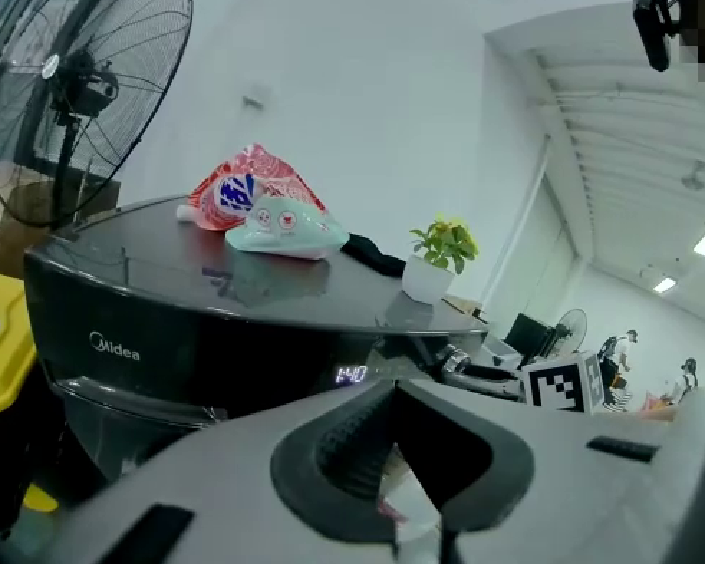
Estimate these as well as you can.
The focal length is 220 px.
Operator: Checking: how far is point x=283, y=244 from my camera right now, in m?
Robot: 0.287 m.
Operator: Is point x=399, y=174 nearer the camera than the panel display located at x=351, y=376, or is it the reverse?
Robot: The panel display located at x=351, y=376.
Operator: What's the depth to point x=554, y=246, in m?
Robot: 2.337 m.
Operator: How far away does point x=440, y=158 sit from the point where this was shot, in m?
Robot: 1.000 m.
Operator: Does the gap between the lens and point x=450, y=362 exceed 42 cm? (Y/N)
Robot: N.
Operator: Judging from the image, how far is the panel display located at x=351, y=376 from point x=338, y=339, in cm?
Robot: 5.1 cm.
